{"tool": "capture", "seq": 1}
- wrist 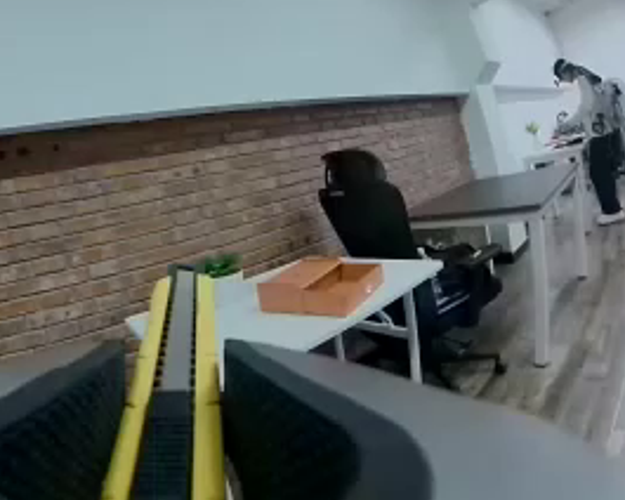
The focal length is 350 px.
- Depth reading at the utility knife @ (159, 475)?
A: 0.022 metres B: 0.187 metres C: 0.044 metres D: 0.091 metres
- D
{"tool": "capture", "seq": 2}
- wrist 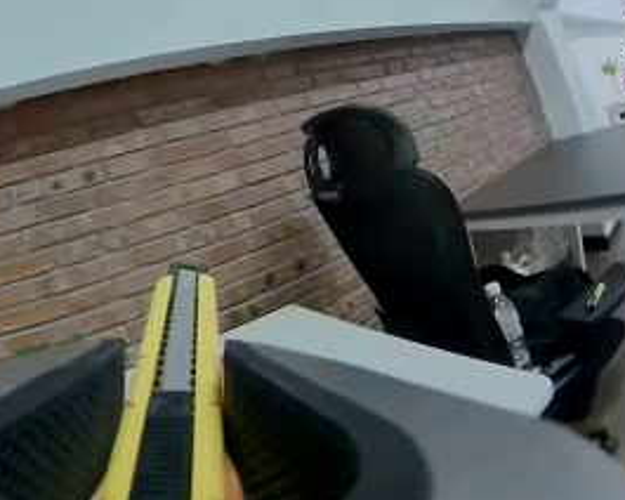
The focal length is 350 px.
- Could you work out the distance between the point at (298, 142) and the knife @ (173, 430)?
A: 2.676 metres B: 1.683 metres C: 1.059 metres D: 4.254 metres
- C
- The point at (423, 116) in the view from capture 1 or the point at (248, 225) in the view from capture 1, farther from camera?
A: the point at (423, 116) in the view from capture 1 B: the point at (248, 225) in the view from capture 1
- A
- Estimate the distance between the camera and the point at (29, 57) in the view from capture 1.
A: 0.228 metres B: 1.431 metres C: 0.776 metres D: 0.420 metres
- C
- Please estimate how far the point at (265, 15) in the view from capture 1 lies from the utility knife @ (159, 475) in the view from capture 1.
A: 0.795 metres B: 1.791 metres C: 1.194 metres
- B
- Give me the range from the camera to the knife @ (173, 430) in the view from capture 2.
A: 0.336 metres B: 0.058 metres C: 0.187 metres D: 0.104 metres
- D
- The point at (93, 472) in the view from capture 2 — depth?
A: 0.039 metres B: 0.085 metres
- B
